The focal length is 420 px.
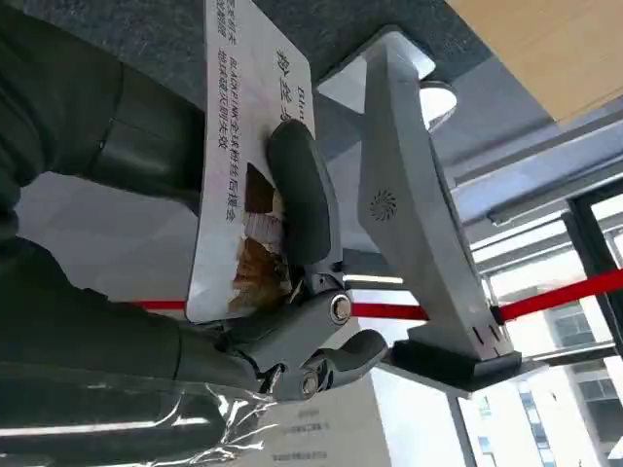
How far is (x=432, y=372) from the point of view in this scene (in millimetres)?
968

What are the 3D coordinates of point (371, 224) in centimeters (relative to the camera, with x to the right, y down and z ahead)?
(17.7, -2.7, 125.1)

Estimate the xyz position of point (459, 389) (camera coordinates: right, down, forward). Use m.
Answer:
(0.312, 0.329, 0.879)

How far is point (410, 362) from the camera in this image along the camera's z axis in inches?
40.61

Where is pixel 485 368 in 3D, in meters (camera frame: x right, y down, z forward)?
(0.398, 0.309, 0.957)

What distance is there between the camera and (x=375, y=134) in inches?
51.10

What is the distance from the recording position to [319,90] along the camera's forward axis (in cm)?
141.9

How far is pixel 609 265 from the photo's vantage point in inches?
118.36

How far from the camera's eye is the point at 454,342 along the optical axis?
1059 mm

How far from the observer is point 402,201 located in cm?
119.3

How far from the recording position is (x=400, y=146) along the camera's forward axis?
4.053 ft

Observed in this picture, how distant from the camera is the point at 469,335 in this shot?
103.7cm
